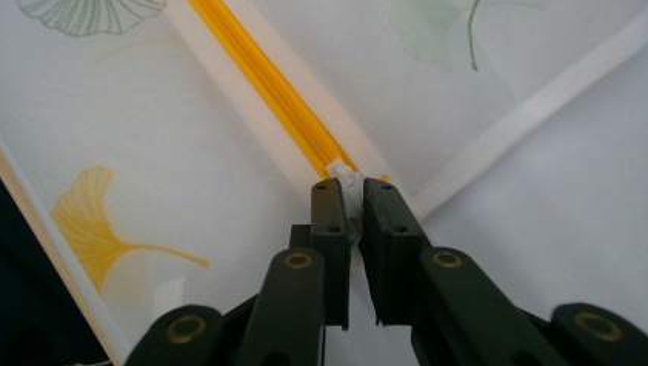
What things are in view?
Black gripper, white leaf-print fabric, yellow-orange strip, small white piece
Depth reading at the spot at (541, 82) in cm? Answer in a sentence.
The spot at (541, 82) lies at roughly 13.7 cm from the camera.
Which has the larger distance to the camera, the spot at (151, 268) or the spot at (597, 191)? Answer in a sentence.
Given the spot at (151, 268) and the spot at (597, 191), the farther one from the lens is the spot at (597, 191).
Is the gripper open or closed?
The gripper is nearly closed, with its jaws around a small white piece.
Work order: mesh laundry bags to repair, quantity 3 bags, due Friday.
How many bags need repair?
3 bags
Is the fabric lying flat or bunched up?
Mostly flat
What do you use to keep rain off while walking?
An umbrella
